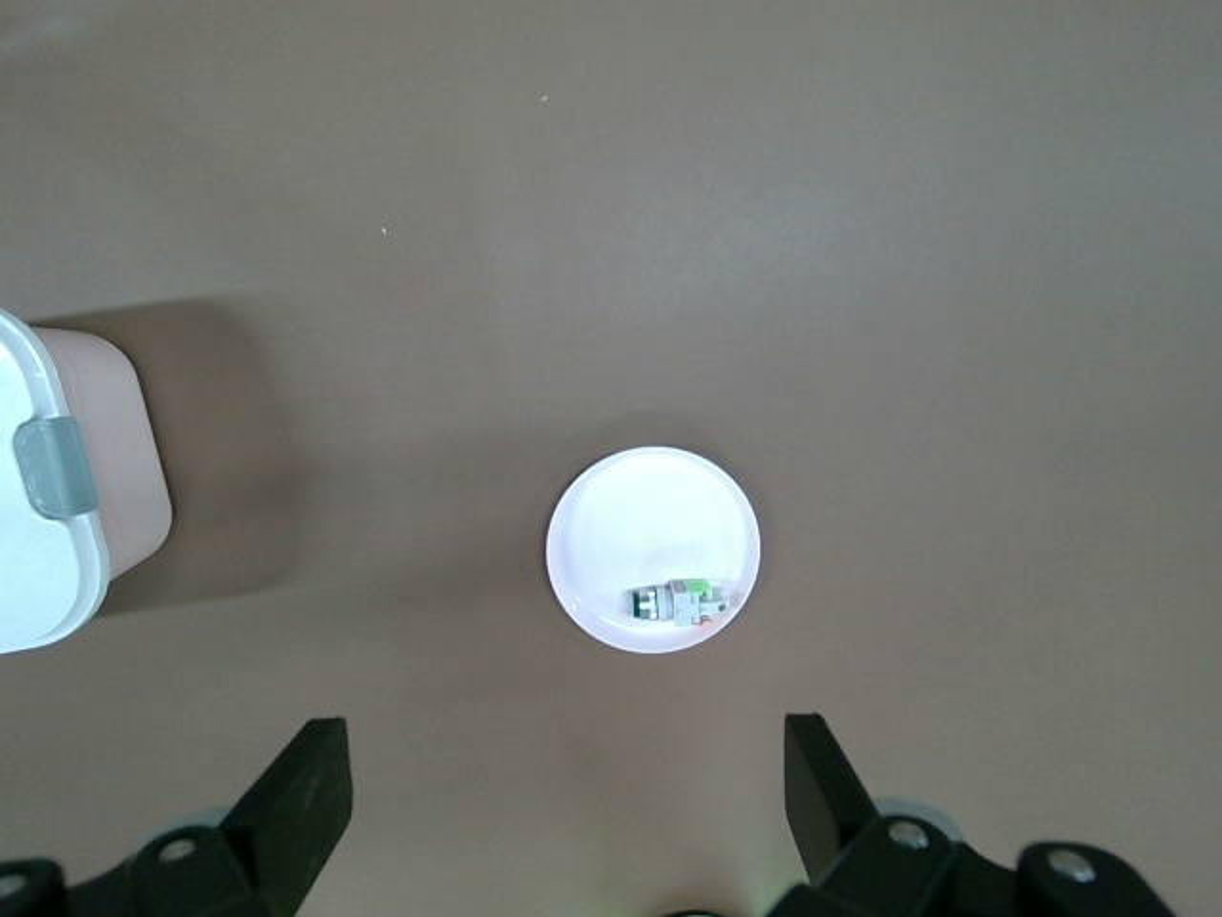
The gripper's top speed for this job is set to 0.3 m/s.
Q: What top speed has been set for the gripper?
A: The gripper's top speed is set to 0.3 m/s.
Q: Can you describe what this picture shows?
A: A round white plate holding a small grey and green part sits on a brownish-grey surface, with a lidded container at the left edge and two black gripper fingers at the bottom.
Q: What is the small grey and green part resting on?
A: A round white plate
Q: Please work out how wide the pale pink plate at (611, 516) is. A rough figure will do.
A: Approximately 0.19 m.
